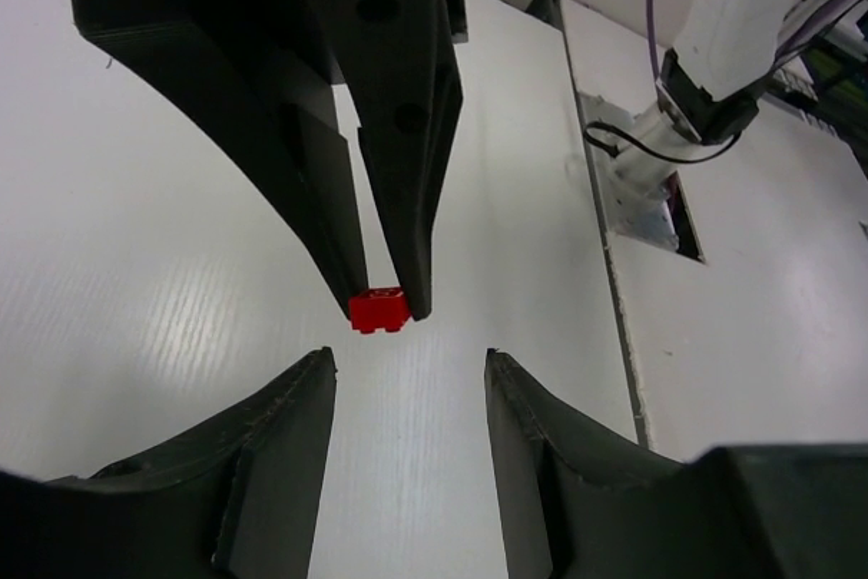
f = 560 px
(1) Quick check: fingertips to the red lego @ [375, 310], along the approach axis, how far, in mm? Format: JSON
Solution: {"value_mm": 25}
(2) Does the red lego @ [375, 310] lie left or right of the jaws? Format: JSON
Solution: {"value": "left"}
